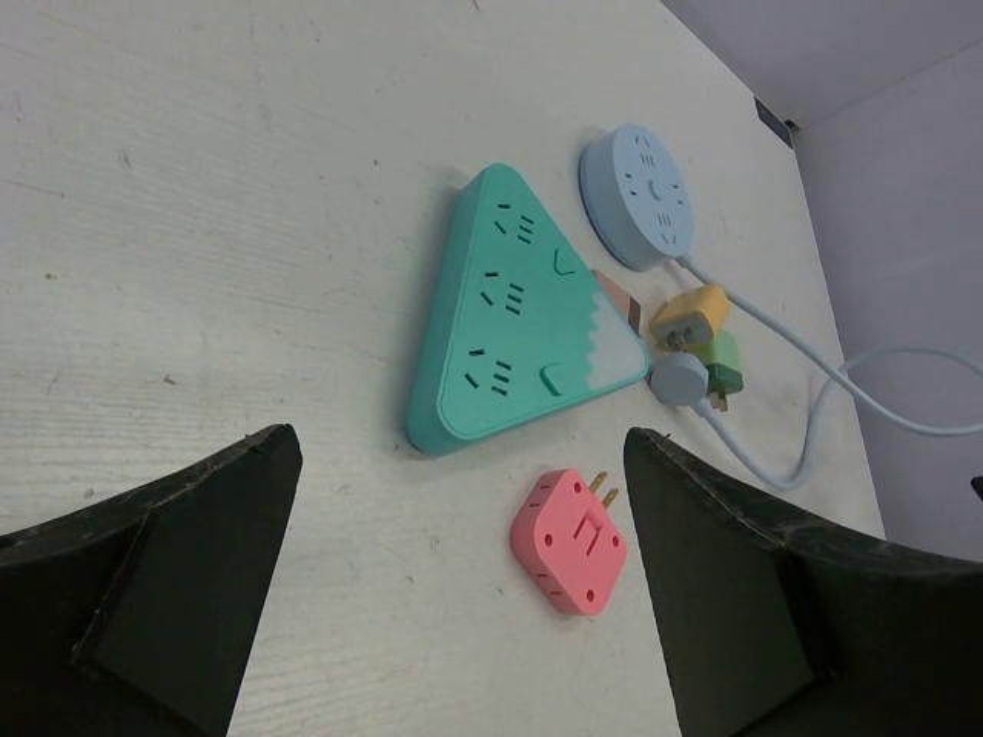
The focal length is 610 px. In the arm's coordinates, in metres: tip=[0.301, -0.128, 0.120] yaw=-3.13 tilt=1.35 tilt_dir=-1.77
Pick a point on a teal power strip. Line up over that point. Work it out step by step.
Teal power strip: pixel (527, 341)
Where the gripper would land: (271, 497)
Gap right in the image ≈ 0.094 m
Gap up in the image ≈ 0.079 m
Image right, in the arm's axes = (cos(yaw), sin(yaw)) = (cos(-3.13), sin(-3.13)) = (-1.000, -0.012)
Image up, in the arm's axes = (-sin(yaw), cos(yaw)) = (0.012, -1.000)
Move = gap right * image right + gap up * image up = 0.094 * (-1.000, -0.012) + 0.079 * (0.012, -1.000) = (-0.093, -0.080) m
Goal = tip + move = (0.301, -0.128) + (-0.093, -0.080) = (0.208, -0.208) m
Length of the move = sqrt((-0.093)^2 + (-0.080)^2) = 0.123 m
Lined up to begin with (within 0.02 m)? 0.123 >= 0.02, so no
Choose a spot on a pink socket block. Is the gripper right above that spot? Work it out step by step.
Pink socket block: pixel (569, 544)
Where the gripper would land: (271, 497)
Gap right in the image ≈ 0.148 m
Gap up in the image ≈ -0.007 m
Image right, in the arm's axes = (cos(yaw), sin(yaw)) = (cos(-3.13), sin(-3.13)) = (-1.000, -0.012)
Image up, in the arm's axes = (-sin(yaw), cos(yaw)) = (0.012, -1.000)
Move = gap right * image right + gap up * image up = 0.148 * (-1.000, -0.012) + (-0.007) * (0.012, -1.000) = (-0.148, 0.005) m
Goal = tip + move = (0.301, -0.128) + (-0.148, 0.005) = (0.153, -0.123) m
Length of the move = sqrt((-0.148)^2 + 0.005^2) = 0.148 m
Lined up (within 0.02 m)? 0.148 >= 0.02, so no
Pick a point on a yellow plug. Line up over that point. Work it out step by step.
Yellow plug: pixel (695, 315)
Where the gripper would land: (271, 497)
Gap right in the image ≈ 0.259 m
Gap up in the image ≈ 0.150 m
Image right, in the arm's axes = (cos(yaw), sin(yaw)) = (cos(-3.13), sin(-3.13)) = (-1.000, -0.012)
Image up, in the arm's axes = (-sin(yaw), cos(yaw)) = (0.012, -1.000)
Move = gap right * image right + gap up * image up = 0.259 * (-1.000, -0.012) + 0.150 * (0.012, -1.000) = (-0.257, -0.153) m
Goal = tip + move = (0.301, -0.128) + (-0.257, -0.153) = (0.044, -0.281) m
Length of the move = sqrt((-0.257)^2 + (-0.153)^2) = 0.299 m
Lined up to begin with (within 0.02 m)? 0.299 >= 0.02, so no
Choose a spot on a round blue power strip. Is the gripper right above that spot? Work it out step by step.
Round blue power strip: pixel (633, 191)
Where the gripper would land: (271, 497)
Gap right in the image ≈ 0.202 m
Gap up in the image ≈ 0.224 m
Image right, in the arm's axes = (cos(yaw), sin(yaw)) = (cos(-3.13), sin(-3.13)) = (-1.000, -0.012)
Image up, in the arm's axes = (-sin(yaw), cos(yaw)) = (0.012, -1.000)
Move = gap right * image right + gap up * image up = 0.202 * (-1.000, -0.012) + 0.224 * (0.012, -1.000) = (-0.199, -0.226) m
Goal = tip + move = (0.301, -0.128) + (-0.199, -0.226) = (0.102, -0.354) m
Length of the move = sqrt((-0.199)^2 + (-0.226)^2) = 0.301 m
Lined up (within 0.02 m)? 0.301 >= 0.02, so no
